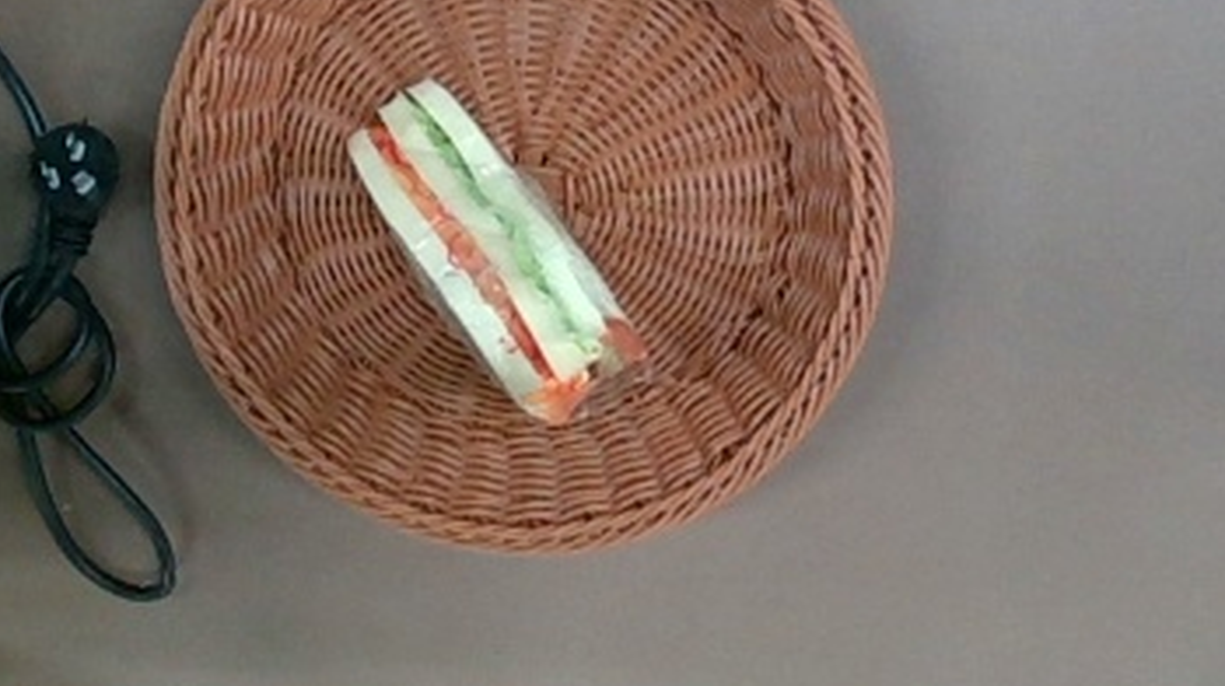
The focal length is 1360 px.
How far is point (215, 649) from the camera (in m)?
0.66
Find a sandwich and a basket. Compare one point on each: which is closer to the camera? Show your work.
Sandwich: at (502, 253), depth ≈ 50.2 cm
Basket: at (698, 26), depth ≈ 55.4 cm
Depths: 50.2 < 55.4
Answer: sandwich
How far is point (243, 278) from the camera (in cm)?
57.0
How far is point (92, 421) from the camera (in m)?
0.63
